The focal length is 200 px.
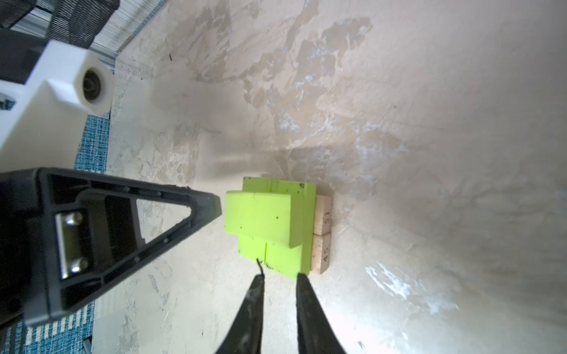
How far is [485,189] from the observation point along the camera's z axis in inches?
4.00

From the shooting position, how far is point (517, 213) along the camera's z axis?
0.311 ft

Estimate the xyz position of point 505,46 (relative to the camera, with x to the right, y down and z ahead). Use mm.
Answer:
(114, -61, 101)

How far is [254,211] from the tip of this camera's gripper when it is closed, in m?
0.051

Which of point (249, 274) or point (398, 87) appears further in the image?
point (249, 274)

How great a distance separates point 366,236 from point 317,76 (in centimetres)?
12.1

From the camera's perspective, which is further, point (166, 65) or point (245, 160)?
point (166, 65)

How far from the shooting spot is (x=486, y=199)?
10.1cm

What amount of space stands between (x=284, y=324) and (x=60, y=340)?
70.7 centimetres

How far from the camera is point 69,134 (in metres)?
0.131

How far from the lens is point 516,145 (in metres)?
0.096

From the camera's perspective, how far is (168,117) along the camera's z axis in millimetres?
319

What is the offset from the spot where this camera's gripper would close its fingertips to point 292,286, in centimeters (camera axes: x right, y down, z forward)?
(1.1, 3.6, 7.1)

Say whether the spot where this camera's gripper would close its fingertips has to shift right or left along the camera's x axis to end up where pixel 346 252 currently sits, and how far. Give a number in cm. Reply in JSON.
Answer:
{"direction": "right", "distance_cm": 4.8}

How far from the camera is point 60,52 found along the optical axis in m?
0.117

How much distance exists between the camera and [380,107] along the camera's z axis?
134 millimetres

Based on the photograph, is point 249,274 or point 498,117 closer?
point 498,117

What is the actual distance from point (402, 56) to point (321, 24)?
0.237 feet

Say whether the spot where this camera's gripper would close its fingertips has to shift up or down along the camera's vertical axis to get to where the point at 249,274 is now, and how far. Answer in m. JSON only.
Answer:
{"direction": "down", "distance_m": 0.041}

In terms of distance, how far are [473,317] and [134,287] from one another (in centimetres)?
45.5

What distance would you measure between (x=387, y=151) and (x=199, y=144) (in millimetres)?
218

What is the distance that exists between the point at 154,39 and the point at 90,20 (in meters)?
0.112

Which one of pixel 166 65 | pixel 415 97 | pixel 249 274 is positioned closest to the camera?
pixel 415 97

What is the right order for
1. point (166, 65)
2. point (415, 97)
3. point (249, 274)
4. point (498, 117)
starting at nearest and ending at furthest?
point (498, 117) < point (415, 97) < point (249, 274) < point (166, 65)

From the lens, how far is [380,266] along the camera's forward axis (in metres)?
0.128

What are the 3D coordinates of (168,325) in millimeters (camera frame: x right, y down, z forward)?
(-156, 199, 280)

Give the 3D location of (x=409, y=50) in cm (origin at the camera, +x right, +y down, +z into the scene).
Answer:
(8.1, -7.3, 12.5)
